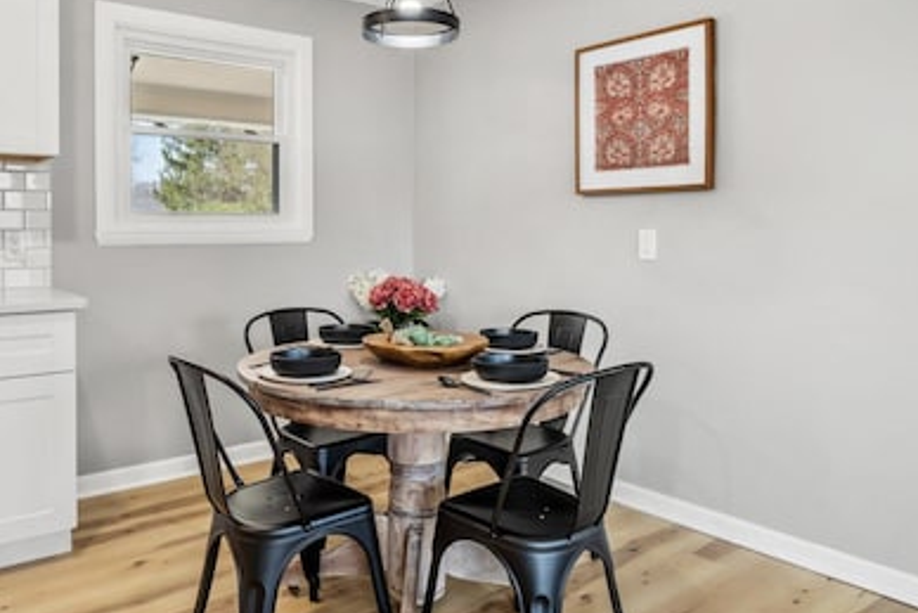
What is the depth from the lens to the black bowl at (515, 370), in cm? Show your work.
Edge pixels: (473, 367), (549, 368)
True size across the view: about 20.7 cm
Apparent size = sqrt((549 - 473)^2 + (368 - 367)^2) = 76 px
Focal length: about 770 px
Depth = focal length * true size / apparent size = 770 * 20.7 / 76 = 209.7 cm
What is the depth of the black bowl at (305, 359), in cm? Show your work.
Edge pixels: (269, 361), (341, 359)
True size across the view: about 20.6 cm
Apparent size = sqrt((341 - 269)^2 + (361 - 359)^2) = 72 px
Depth = focal length * true size / apparent size = 770 * 20.6 / 72 = 220.3 cm
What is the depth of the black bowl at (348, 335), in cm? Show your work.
Edge pixels: (317, 332), (377, 332)
True size across the view: about 22.3 cm
Apparent size = 377 - 317 = 60 px
Depth = focal length * true size / apparent size = 770 * 22.3 / 60 = 286.2 cm
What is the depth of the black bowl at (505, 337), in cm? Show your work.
Edge pixels: (480, 334), (538, 334)
True size across the view: about 19.4 cm
Apparent size = 538 - 480 = 58 px
Depth = focal length * true size / apparent size = 770 * 19.4 / 58 = 257.6 cm
